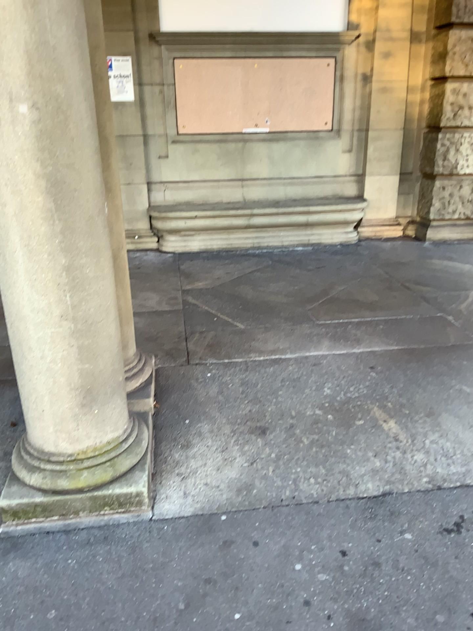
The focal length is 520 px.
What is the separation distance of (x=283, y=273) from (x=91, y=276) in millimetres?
3204

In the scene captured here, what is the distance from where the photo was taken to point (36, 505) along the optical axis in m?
2.06

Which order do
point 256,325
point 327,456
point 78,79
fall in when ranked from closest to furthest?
point 78,79 → point 327,456 → point 256,325

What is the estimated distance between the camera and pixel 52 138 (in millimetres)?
1658

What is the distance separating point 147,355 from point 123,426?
1.18 meters

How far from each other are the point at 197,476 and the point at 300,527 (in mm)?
517

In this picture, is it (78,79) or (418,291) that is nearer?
(78,79)

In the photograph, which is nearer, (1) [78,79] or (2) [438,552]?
(1) [78,79]

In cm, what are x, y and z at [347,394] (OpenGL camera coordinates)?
(62, -47, -288)

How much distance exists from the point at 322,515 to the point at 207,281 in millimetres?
2953

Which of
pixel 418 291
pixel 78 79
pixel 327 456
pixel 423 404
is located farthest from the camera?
pixel 418 291

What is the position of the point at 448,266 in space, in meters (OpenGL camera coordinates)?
(2.03, 0.40, -4.96)

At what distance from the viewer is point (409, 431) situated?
254 cm

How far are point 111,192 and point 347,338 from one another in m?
2.14

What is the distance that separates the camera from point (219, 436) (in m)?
2.54

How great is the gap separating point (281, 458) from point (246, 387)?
25.6 inches

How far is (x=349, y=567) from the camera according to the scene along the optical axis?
5.98ft

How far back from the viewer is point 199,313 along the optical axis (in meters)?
4.02

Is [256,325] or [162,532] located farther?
[256,325]

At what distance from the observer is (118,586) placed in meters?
1.77

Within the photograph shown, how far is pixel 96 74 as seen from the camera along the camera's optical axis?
1722 mm

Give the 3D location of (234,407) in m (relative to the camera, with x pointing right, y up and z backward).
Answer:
(-0.01, -0.52, -2.78)

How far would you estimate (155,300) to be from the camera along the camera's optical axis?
14.0 ft
